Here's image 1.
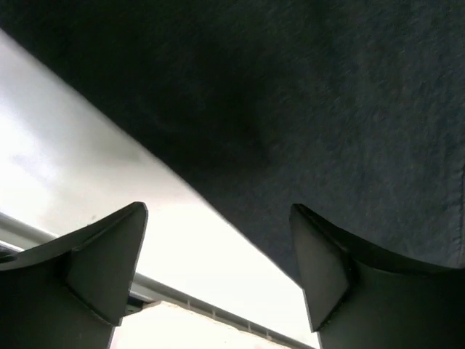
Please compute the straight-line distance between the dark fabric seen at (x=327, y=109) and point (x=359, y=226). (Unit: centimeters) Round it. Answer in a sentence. It's about 12cm.
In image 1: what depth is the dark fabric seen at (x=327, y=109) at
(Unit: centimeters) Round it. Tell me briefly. Estimated at 14cm.
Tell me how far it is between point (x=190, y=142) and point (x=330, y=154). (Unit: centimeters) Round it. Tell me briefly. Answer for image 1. About 8cm.
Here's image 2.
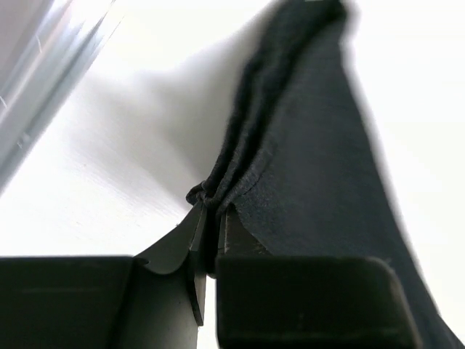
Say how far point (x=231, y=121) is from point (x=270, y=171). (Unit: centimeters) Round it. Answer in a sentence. My estimate is 6cm.
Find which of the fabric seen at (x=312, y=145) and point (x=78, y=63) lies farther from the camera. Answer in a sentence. It's the fabric seen at (x=312, y=145).
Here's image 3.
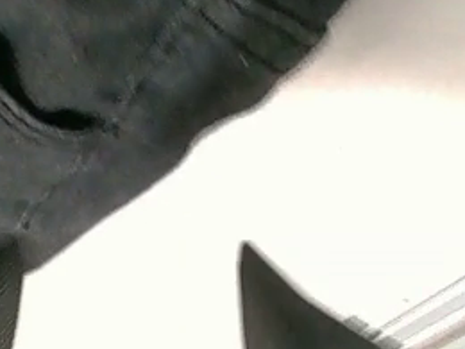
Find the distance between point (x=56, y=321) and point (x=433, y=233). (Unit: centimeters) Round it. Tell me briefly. Looks like 16cm.
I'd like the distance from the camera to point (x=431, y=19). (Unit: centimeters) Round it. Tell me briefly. Maybe 18cm.
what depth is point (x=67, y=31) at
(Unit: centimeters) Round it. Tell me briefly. About 16cm from the camera.
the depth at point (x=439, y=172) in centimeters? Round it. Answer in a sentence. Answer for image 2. It's 31cm away.
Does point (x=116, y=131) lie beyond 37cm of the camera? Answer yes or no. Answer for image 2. no
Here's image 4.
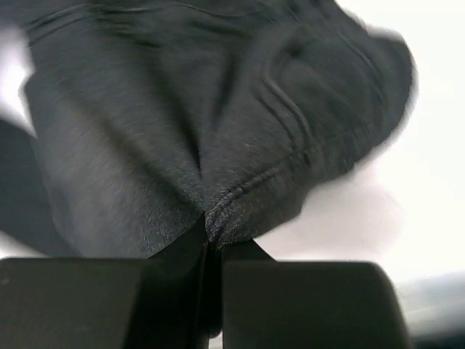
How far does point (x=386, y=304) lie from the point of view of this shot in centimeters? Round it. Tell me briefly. About 3cm from the camera.
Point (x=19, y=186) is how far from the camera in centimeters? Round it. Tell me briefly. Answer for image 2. 27cm or so.
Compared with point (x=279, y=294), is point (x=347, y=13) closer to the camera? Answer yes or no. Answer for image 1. yes
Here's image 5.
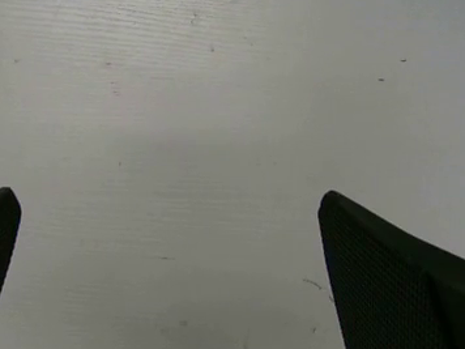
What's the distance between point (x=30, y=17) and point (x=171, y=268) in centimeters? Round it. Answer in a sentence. That's roughly 21cm.
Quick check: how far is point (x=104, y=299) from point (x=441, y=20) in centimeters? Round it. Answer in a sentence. I get 32cm.
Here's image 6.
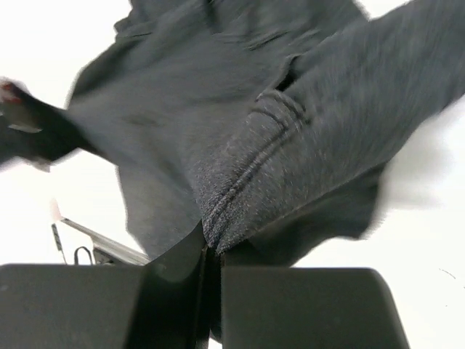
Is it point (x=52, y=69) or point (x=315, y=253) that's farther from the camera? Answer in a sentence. I think point (x=52, y=69).
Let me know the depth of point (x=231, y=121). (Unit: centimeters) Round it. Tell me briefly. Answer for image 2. Estimated at 26cm.
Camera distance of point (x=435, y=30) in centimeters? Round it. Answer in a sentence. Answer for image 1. It's roughly 12cm from the lens.
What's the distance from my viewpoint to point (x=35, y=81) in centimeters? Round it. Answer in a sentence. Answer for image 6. Its depth is about 64cm.
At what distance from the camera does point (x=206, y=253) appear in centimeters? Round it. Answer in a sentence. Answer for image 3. I'd say 25cm.
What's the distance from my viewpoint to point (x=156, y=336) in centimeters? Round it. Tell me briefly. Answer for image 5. About 39cm.
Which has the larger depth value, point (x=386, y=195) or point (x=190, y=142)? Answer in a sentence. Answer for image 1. Point (x=386, y=195) is farther.
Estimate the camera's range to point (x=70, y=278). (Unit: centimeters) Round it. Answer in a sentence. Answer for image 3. It's about 27cm away.
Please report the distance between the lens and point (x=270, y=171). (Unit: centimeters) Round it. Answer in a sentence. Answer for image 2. It's roughly 27cm from the lens.
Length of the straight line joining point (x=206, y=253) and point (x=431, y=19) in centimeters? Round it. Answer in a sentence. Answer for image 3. My estimate is 11cm.
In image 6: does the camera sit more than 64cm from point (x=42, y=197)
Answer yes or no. yes
